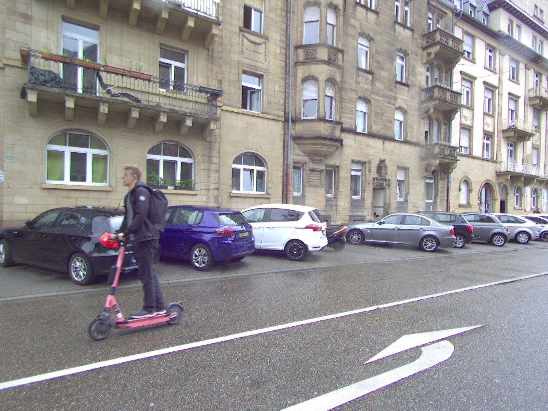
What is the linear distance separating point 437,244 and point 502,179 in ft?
71.7

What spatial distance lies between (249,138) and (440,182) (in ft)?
53.5

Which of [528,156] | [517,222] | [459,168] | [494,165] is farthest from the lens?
[528,156]

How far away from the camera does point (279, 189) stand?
1687cm

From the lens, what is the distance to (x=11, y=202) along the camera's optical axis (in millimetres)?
10324

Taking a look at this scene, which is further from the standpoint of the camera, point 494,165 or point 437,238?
point 494,165

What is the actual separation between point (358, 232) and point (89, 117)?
1106 centimetres

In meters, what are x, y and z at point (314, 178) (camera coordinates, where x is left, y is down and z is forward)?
(-2.18, -1.40, 18.47)

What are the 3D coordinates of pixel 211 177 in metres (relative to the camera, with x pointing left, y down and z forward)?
(2.67, -1.13, 14.30)

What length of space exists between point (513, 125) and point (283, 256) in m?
31.8

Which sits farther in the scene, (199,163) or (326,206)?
(326,206)

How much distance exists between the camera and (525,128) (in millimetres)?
32129

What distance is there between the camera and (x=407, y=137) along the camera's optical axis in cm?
2281

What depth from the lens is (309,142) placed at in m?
17.3

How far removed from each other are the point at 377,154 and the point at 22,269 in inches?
746

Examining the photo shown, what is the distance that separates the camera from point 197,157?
14.0 meters

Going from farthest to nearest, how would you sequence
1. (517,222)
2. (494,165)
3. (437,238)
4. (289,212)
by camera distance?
(494,165) → (517,222) → (437,238) → (289,212)

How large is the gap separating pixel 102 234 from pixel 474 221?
1714 centimetres

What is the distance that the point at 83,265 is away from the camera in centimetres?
623

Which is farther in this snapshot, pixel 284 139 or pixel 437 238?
pixel 284 139

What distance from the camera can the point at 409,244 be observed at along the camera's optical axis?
1432 cm

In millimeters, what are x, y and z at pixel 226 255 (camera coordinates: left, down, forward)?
(1141, 1146, 8012)

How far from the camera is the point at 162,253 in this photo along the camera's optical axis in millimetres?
4157
